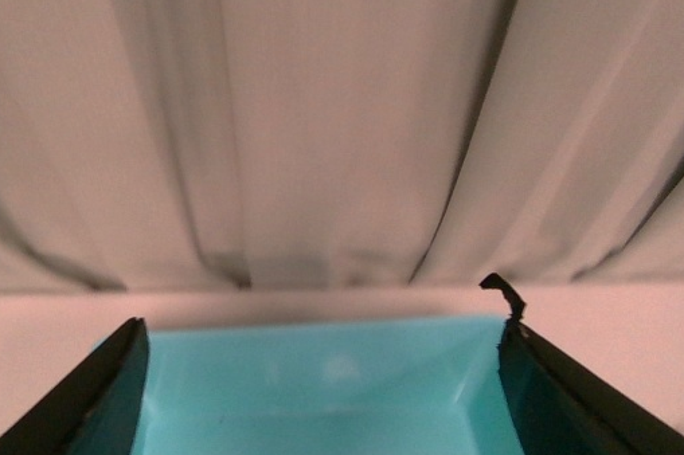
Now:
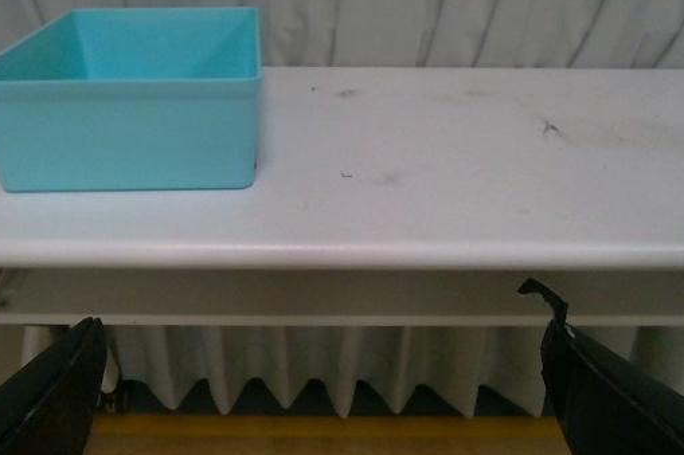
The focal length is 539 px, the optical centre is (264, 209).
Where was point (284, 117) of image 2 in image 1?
hidden
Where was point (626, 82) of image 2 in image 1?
out of view
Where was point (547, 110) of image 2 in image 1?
out of view
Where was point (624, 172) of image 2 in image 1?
out of view
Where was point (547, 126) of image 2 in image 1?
out of view
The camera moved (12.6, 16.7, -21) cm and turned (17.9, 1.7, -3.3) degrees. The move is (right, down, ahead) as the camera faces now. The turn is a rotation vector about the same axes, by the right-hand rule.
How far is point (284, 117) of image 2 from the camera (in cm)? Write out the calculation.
In image 1: hidden, so can't triangulate
Estimated depth ~ 63.3 cm
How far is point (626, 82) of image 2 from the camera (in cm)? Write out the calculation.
In image 1: out of view, so can't triangulate
Estimated depth ~ 73.4 cm
